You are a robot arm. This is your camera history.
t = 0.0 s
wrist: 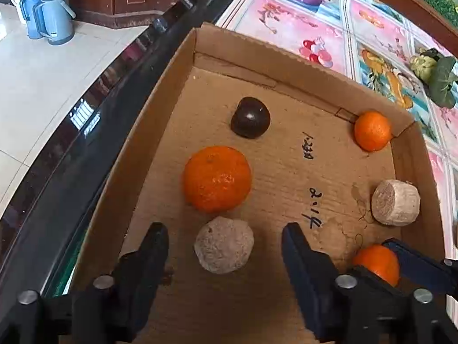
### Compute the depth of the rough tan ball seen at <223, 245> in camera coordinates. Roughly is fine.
It's roughly 0.12 m from the lens.

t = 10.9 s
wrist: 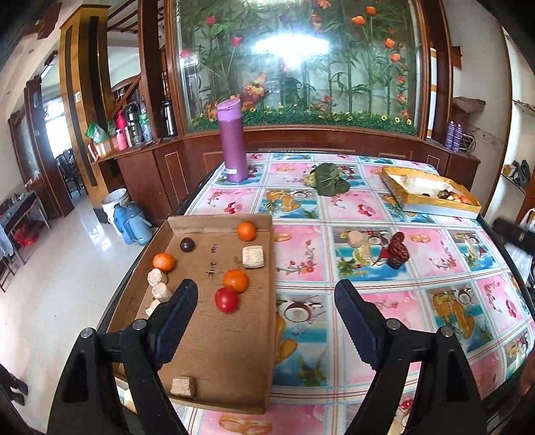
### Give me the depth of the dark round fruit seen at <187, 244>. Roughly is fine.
About 0.33 m.

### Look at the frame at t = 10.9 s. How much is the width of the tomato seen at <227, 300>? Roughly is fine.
Close to 0.03 m.

